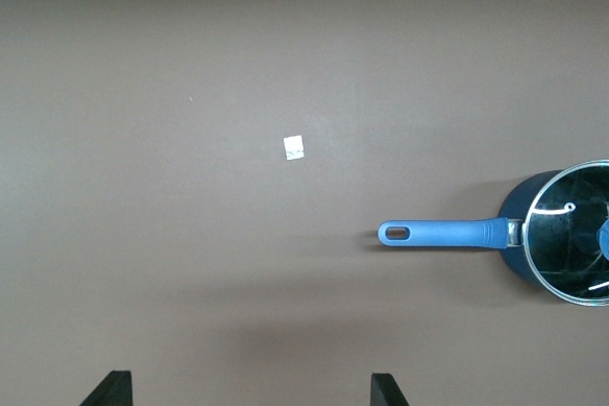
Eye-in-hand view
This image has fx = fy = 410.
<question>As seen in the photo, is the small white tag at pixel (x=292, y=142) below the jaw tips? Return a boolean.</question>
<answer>false</answer>
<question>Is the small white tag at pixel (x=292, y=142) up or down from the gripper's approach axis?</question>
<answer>up</answer>
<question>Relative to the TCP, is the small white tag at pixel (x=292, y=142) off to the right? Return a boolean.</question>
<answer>true</answer>
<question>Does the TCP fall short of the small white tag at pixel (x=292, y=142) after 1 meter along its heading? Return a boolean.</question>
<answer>false</answer>
